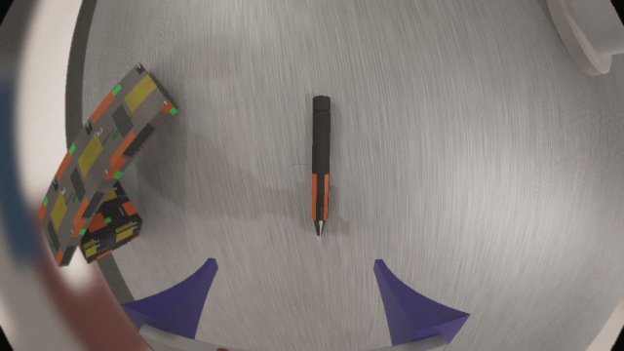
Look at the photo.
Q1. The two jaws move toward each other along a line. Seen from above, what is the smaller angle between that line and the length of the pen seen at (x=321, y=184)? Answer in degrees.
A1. 89

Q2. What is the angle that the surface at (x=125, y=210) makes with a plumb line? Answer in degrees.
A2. 0

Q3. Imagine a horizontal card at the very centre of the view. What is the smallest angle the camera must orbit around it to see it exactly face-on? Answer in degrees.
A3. 18

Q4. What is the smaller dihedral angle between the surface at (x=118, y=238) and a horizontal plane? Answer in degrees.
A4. 90

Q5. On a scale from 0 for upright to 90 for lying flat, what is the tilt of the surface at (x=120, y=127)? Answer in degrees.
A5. 60

